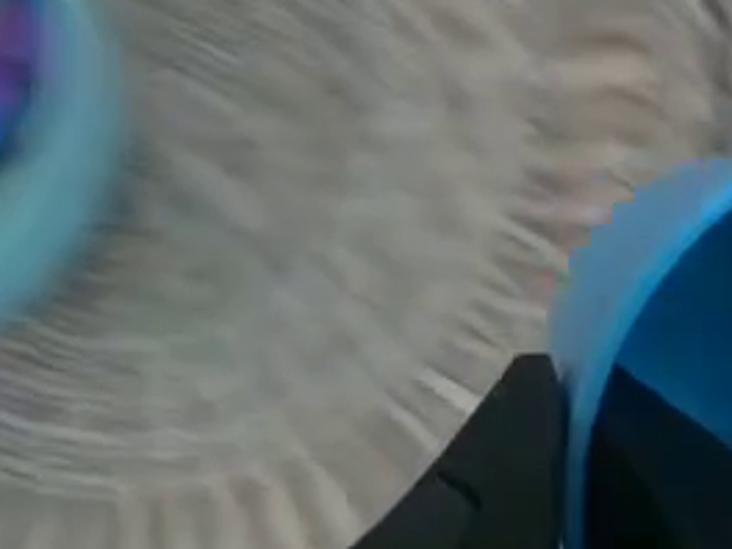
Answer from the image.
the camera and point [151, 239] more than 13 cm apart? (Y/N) Y
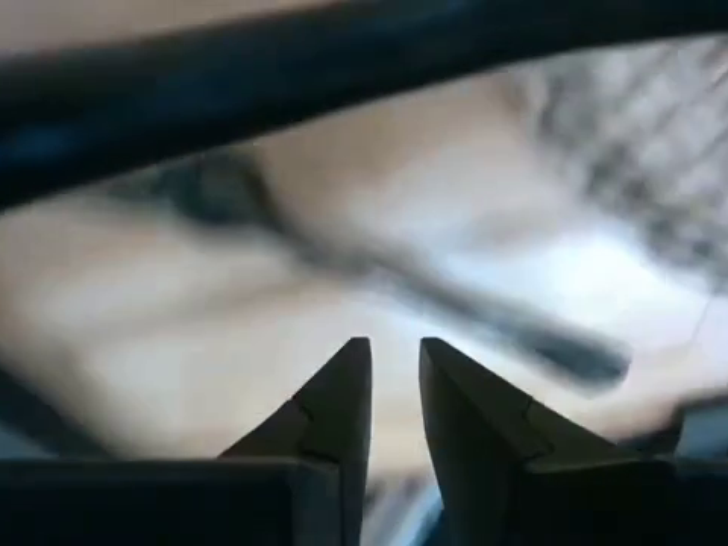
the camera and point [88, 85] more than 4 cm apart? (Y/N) Y
